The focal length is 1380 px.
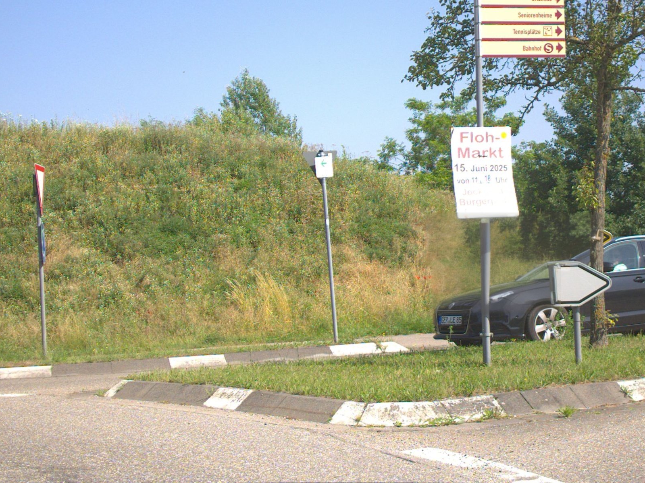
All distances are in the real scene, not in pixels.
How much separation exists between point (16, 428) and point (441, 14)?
610cm

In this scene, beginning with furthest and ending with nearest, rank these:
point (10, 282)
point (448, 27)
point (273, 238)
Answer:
point (273, 238) → point (10, 282) → point (448, 27)

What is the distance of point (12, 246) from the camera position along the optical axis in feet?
89.5

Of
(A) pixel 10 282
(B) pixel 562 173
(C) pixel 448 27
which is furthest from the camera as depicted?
(B) pixel 562 173

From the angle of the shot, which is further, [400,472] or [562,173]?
[562,173]

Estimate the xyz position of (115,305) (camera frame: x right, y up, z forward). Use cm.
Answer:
(-379, -117, 2537)

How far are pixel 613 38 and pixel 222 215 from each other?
1649 centimetres

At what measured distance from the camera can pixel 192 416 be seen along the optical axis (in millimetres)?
11379

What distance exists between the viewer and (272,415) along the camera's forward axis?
1116 centimetres

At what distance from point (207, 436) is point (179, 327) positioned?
15250 millimetres

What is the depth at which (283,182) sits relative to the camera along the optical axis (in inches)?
1199

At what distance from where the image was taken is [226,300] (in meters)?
25.8

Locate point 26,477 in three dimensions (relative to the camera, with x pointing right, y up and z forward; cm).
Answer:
(-178, -141, 833)

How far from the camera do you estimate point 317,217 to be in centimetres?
2942

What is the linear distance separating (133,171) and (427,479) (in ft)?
73.3

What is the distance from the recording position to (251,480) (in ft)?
26.6

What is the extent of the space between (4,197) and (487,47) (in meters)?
16.6

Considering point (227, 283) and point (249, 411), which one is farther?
point (227, 283)

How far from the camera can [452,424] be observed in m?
10.2

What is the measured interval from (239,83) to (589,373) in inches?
2532

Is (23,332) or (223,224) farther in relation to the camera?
(223,224)

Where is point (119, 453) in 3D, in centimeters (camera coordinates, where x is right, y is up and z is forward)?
(-135, -140, 920)

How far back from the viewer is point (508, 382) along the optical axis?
443 inches
